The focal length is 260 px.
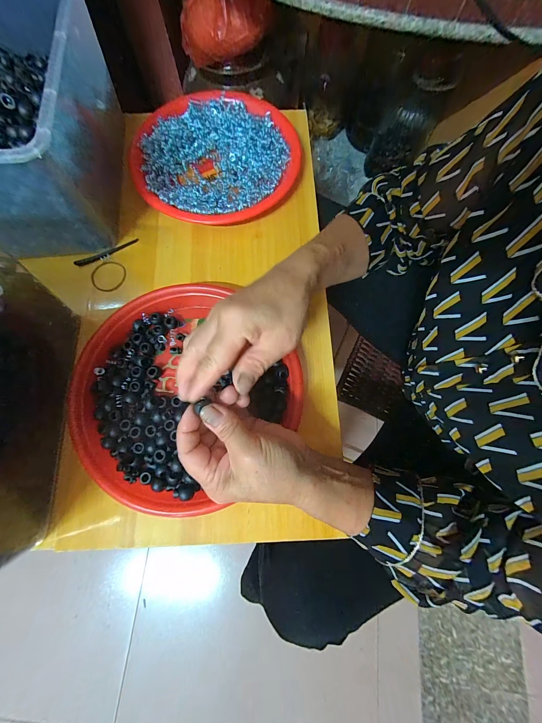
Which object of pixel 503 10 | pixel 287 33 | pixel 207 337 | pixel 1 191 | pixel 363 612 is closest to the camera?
pixel 207 337

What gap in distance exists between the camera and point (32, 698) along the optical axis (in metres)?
0.780

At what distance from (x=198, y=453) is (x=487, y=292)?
27.0 centimetres

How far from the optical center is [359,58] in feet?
2.681

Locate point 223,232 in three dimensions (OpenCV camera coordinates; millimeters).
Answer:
(-64, -175, 357)

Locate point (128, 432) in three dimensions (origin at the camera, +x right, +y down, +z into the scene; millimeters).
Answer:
(-150, 75, 279)

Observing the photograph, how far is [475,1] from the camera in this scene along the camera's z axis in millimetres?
386

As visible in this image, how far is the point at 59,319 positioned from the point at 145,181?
208 mm

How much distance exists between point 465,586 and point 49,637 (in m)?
1.371

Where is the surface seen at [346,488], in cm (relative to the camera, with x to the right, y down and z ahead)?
(6.4, 10.8, 22.5)

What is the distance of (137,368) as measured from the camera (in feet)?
0.969

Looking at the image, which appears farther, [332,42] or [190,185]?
[332,42]

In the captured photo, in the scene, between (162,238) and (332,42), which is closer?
(162,238)

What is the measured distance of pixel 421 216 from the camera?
0.869ft

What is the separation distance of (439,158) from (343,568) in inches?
17.17

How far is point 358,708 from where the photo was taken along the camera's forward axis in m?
0.695

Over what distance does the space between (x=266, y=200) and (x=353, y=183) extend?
712 mm

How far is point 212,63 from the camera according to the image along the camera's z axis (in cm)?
65.8

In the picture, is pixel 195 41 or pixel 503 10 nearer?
pixel 503 10

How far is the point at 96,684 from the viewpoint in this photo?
0.834 meters

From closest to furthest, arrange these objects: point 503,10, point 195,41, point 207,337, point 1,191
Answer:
1. point 207,337
2. point 1,191
3. point 503,10
4. point 195,41

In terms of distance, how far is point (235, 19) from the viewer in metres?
0.594

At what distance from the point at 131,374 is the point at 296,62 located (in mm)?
1100
